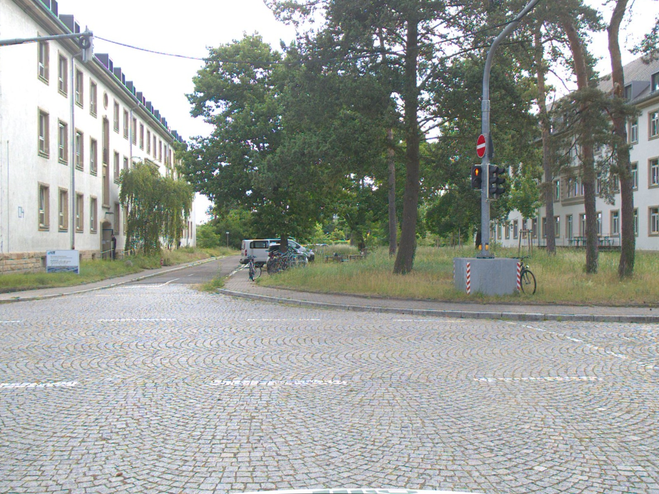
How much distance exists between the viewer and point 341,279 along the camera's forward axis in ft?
76.0

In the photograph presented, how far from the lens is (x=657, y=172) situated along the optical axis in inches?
1981

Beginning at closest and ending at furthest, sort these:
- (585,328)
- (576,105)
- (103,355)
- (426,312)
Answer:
(103,355)
(585,328)
(426,312)
(576,105)

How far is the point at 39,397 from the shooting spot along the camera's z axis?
676 cm

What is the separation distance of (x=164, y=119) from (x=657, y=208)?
49.1m

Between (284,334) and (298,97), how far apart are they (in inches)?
547

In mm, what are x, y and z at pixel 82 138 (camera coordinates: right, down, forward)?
(-14551, -6105, 39250)

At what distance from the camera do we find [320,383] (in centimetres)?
733

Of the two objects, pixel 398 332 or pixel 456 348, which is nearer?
pixel 456 348

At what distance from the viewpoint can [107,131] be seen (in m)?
45.2

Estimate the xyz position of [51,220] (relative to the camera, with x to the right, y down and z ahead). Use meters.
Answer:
(-14.11, -1.29, 33.76)

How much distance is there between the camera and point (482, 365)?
844cm

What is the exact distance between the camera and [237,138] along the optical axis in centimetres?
3452

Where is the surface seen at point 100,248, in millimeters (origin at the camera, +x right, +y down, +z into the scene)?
(-14833, 55, 43130)

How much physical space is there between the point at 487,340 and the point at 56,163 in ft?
97.6

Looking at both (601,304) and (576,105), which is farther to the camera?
(576,105)

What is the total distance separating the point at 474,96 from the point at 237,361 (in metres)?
14.1

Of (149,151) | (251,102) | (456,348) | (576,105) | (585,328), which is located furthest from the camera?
(149,151)

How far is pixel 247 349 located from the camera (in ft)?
31.7

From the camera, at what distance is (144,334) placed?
442 inches

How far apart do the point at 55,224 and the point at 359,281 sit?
1943cm

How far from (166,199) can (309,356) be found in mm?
39055

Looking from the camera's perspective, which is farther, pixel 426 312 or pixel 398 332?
pixel 426 312
